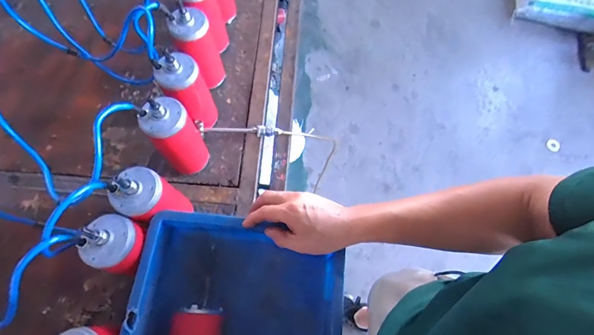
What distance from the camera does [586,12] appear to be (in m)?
1.693

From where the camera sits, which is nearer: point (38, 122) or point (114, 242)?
point (114, 242)

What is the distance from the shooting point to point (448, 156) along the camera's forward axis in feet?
5.054

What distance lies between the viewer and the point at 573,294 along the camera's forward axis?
23.1cm

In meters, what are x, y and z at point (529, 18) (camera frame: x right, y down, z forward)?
(1.298, -0.834, 1.761)

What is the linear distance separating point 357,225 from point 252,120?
401 millimetres

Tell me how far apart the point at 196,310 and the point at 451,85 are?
1645 mm

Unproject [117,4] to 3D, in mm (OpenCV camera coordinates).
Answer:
(-457, -414, 820)

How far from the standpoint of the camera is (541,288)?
10.02 inches

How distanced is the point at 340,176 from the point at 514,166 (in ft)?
2.759

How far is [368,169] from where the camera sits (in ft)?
5.061

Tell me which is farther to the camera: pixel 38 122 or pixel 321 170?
pixel 321 170

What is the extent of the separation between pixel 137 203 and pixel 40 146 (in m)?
0.376

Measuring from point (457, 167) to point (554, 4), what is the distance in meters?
1.108

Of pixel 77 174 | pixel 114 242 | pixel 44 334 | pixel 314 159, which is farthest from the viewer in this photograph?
pixel 314 159

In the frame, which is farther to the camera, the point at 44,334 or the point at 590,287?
the point at 44,334

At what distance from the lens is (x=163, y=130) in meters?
0.513

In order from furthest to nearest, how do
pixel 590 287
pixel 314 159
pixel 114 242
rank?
1. pixel 314 159
2. pixel 114 242
3. pixel 590 287

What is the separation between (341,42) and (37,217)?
1559mm

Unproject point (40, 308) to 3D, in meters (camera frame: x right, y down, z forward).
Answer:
(-0.448, 0.245, 0.572)

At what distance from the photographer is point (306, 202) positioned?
0.448m

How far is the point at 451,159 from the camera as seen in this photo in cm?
154.1

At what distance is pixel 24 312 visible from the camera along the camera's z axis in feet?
1.858
